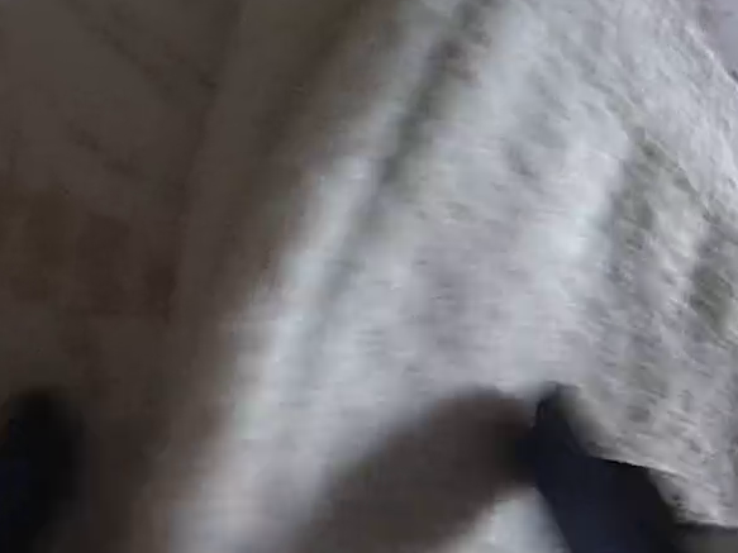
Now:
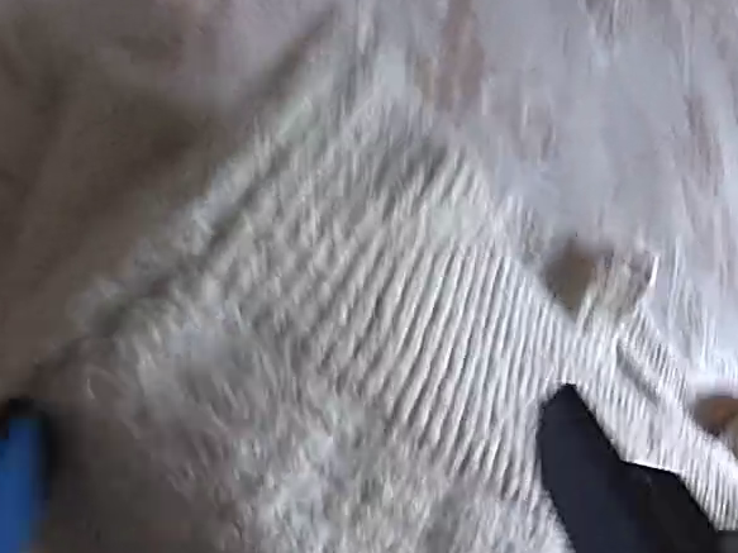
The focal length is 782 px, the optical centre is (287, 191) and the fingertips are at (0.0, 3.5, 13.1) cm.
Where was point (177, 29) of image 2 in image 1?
out of view
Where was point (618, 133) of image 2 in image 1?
out of view
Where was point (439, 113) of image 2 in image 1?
out of view
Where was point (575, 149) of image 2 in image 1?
[731, 24]
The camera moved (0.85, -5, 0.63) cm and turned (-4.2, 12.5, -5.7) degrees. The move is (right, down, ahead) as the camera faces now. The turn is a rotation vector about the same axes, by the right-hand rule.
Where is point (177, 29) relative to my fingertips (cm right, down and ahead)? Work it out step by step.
Match in image 1: out of view, so can't triangulate
Depth ≈ 15.5 cm
Right of the camera = (x - centre x) · depth / focal length = (177 - 287) · 15.5 / 782 = -2.2 cm
Down from the camera = (y - centre y) · depth / focal length = (29 - 191) · 15.5 / 782 = -3.2 cm
From the fingertips = (right, down, depth) - fingertips = (-2.2, -3.2, 15.5) - (0.0, 3.5, 13.1) = (-2.2, -6.7, 2.4) cm
Between the fingers? no
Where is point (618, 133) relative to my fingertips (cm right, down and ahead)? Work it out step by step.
Match in image 1: out of view, so can't triangulate
Depth ≈ 28.7 cm
Right of the camera ≈ 13.0 cm
Down from the camera ≈ -2.3 cm
From the fingertips = (right, down, depth) - fingertips = (13.0, -2.3, 28.7) - (0.0, 3.5, 13.1) = (13.0, -5.8, 15.6) cm
Between the fingers? no
